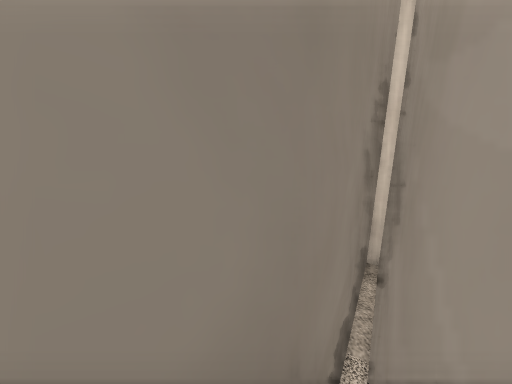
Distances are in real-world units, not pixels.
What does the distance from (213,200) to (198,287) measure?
3.2 cm

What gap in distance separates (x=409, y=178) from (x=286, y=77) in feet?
0.894

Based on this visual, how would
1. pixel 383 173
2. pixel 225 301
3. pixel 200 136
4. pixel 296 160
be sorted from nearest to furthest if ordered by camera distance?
pixel 200 136 → pixel 225 301 → pixel 296 160 → pixel 383 173

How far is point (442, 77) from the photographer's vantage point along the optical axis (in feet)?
0.496

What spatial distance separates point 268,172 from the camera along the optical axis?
10.0 cm

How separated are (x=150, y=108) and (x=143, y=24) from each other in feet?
0.062

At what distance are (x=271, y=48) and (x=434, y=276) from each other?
14.8 centimetres

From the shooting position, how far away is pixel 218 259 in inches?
2.97

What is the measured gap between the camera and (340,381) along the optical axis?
661mm

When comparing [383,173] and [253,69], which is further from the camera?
[383,173]

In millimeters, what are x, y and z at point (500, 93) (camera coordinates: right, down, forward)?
(82, -33, 62)

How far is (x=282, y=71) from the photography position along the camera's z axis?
0.327 feet

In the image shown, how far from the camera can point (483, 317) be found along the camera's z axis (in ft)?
0.180

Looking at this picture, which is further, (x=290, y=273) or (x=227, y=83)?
(x=290, y=273)

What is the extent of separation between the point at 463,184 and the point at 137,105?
5.00 inches

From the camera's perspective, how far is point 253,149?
86 mm

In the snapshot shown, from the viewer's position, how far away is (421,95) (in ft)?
0.880

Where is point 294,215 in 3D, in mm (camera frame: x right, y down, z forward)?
(28, 17, 136)

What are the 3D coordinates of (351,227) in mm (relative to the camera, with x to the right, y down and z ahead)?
(218, 81, 425)

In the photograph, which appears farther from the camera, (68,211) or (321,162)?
(321,162)

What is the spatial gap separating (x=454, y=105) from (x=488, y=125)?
6.0cm

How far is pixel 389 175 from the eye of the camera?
1.367 metres

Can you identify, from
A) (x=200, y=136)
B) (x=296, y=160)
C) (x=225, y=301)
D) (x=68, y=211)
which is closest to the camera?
(x=68, y=211)
